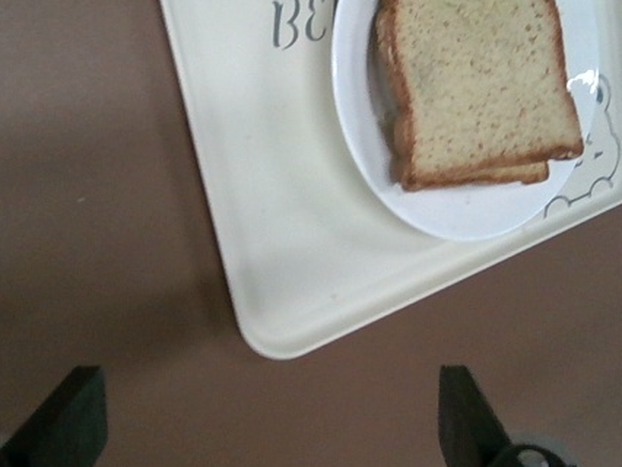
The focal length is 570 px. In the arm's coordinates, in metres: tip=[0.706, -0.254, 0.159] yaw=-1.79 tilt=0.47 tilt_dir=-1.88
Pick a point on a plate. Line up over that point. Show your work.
Plate: pixel (475, 212)
Spot straight below the gripper: (157, 248)
Offset right in the picture: about 0.214 m
Offset up in the picture: about -0.001 m
Picture right, in the arm's axes = (cos(yaw), sin(yaw)) = (cos(-1.79), sin(-1.79)) = (-0.217, -0.976)
Picture up, in the arm's axes = (-sin(yaw), cos(yaw)) = (0.976, -0.217)
Move = offset right * picture right + offset up * picture up = 0.214 * (-0.217, -0.976) + (-0.001) * (0.976, -0.217) = (-0.047, -0.209) m
Goal = tip + move = (0.706, -0.254) + (-0.047, -0.209) = (0.659, -0.463) m
Length of the move = sqrt((-0.047)^2 + (-0.209)^2) = 0.214 m
Lined up already (within 0.02 m)? 0.214 >= 0.02, so no
